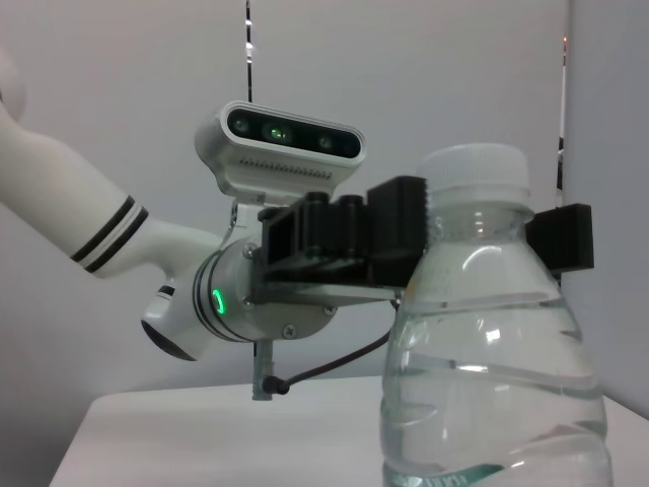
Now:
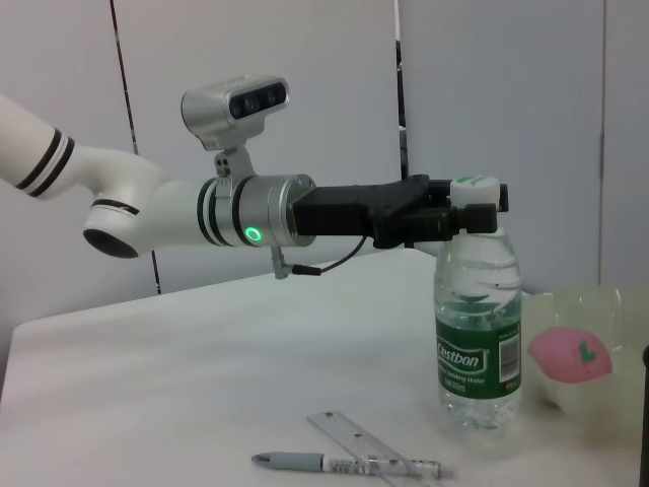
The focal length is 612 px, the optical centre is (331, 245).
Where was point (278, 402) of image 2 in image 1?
out of view
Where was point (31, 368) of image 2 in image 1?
[92, 457]
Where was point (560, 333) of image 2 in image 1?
out of view
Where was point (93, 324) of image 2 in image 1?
[174, 409]
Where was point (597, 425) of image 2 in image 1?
out of view
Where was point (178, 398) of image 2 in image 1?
out of view
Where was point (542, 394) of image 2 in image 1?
out of view
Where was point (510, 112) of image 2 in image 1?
out of view
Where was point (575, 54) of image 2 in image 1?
out of view
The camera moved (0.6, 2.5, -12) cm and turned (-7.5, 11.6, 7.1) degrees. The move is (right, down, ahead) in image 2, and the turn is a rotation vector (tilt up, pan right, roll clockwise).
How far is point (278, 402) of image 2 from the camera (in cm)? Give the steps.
Match in image 1: out of view, so can't triangulate
Depth ≈ 55.5 cm
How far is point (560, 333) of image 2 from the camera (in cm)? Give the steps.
Match in image 1: out of view, so can't triangulate
Depth ≈ 51.1 cm
